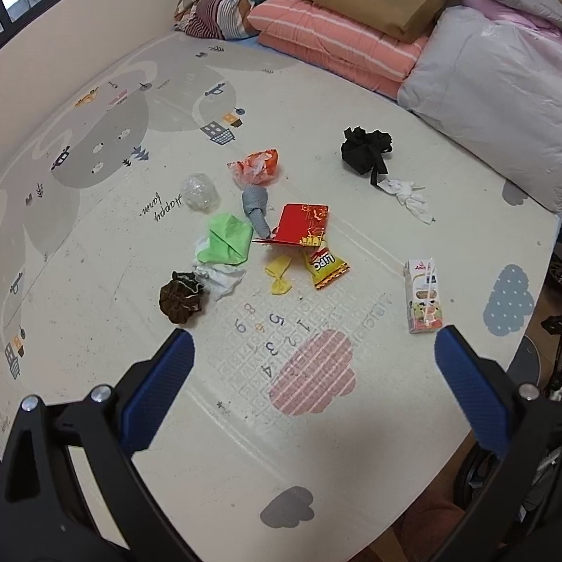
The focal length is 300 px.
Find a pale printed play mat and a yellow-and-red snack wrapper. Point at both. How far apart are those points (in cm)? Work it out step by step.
Pale printed play mat: at (127, 301), depth ≈ 49.0 cm
Yellow-and-red snack wrapper: at (325, 269), depth ≈ 49.7 cm
Difference across the image ≈ 38.9 cm
Depth difference = 49.7 - 49.0 = 0.7 cm
Straight-line distance = √(difference across the image² + depth difference²) = √(38.9² + 0.7²) = 38.9 cm
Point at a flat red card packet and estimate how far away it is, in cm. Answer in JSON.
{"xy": [302, 224], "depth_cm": 53.7}
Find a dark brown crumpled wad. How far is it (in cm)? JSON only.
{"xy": [180, 296], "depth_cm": 43.6}
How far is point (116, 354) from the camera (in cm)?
44.7
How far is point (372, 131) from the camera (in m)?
0.66
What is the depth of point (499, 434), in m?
0.06
